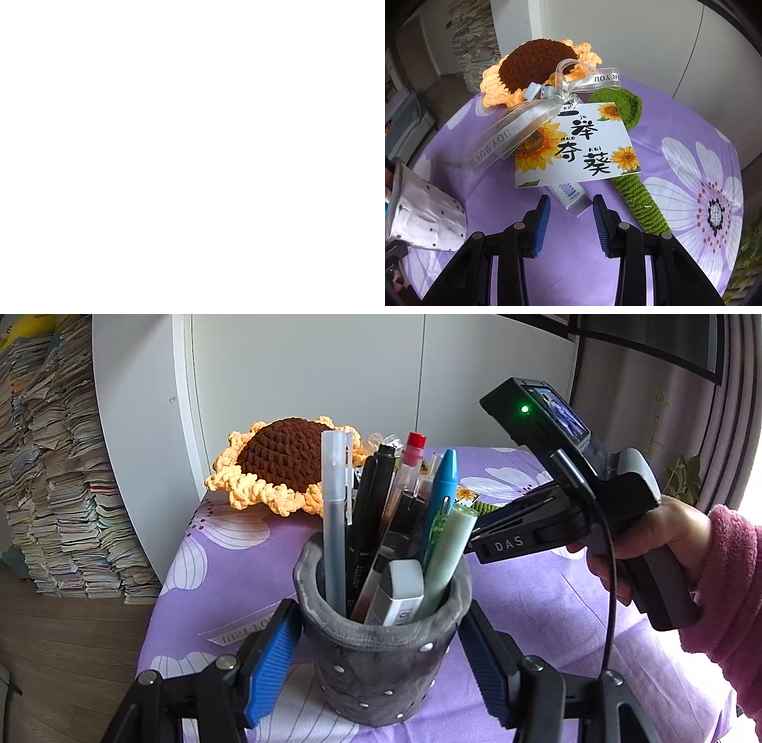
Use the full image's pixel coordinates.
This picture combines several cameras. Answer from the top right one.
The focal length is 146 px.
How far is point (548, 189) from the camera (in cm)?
14.2
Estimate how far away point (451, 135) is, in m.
0.184
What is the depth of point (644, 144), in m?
0.173
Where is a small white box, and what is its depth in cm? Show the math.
Location: (573, 197)
Edges: (560, 203), (580, 185)
Span in pixels = sqrt((580 - 560)**2 + (203 - 185)**2) = 27 px
Real span ~ 2.5 cm
Depth = focal length * real span / span in pixels = 146 * 2.5 / 27 = 13.5 cm
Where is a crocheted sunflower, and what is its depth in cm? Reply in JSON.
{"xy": [536, 66], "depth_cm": 16.3}
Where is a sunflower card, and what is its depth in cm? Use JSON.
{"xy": [573, 146], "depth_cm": 13.4}
